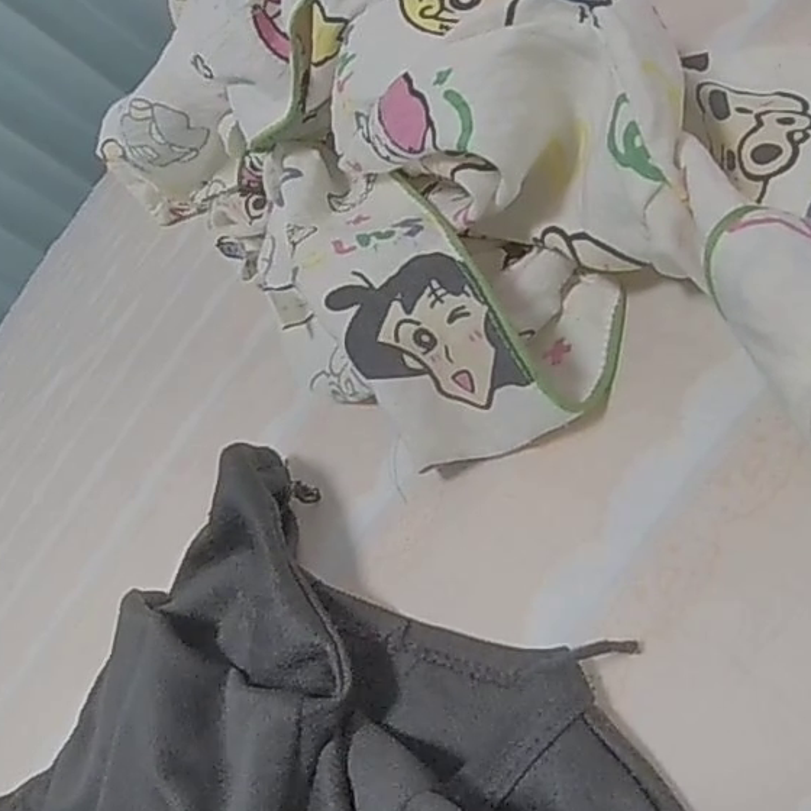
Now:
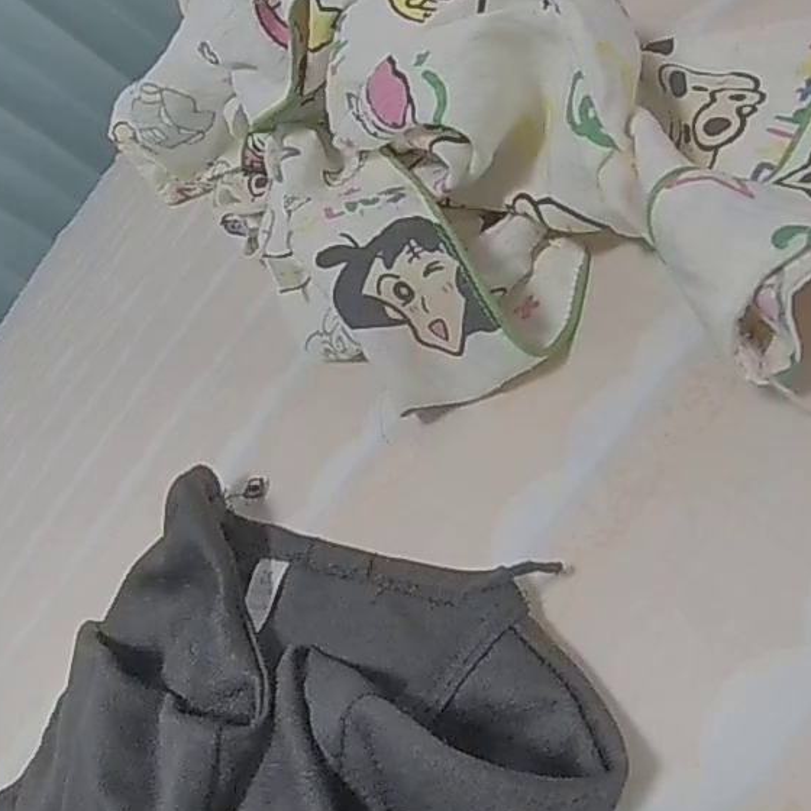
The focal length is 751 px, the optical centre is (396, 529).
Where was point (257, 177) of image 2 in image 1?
[254, 198]
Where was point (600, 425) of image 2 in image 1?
[647, 493]
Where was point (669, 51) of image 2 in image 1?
[705, 67]
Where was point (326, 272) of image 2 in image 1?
[336, 315]
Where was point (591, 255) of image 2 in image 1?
[627, 294]
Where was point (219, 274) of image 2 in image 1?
[215, 297]
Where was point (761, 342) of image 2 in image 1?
out of view
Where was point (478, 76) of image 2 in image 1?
[507, 96]
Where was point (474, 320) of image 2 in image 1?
[504, 372]
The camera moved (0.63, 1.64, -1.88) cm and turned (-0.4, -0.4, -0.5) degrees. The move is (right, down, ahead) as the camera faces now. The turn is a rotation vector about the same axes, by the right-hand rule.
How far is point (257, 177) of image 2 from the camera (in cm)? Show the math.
In image 1: (254, 198)
Lens distortion: too large to triangulate
Estimated depth ≈ 33.7 cm
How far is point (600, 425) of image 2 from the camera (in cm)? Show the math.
In image 1: (647, 493)
Lens distortion: small
Without the rotation = (647, 493) rotated by (0.4, 0.4, 0.5) degrees = (653, 490)
Parallax in y = 490 - 425 = 65 px
Pixels from centre = 490 - 529 = -39 px
Depth = (focal length · move down - pixels from centre · move ahead) / parallax = (751 · 1.64 - (-39) · (-1.88)) / 65 = (1231.64 - 73.32) / 65 = 1158.32 / 65 = 17.8 cm
